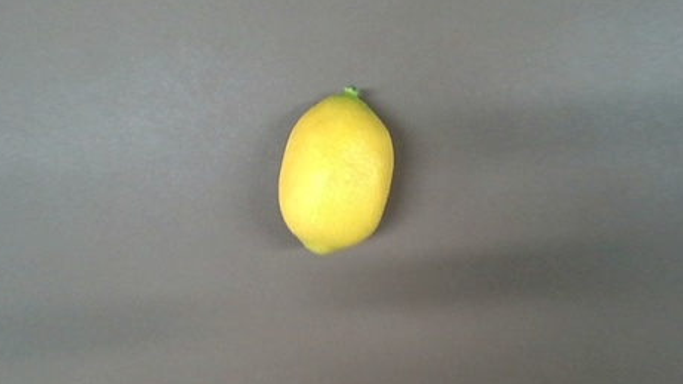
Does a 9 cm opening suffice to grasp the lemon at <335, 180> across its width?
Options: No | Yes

Yes

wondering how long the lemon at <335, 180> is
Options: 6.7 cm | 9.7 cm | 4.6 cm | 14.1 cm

9.7 cm

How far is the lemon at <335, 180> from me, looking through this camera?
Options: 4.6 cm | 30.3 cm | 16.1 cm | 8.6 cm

30.3 cm

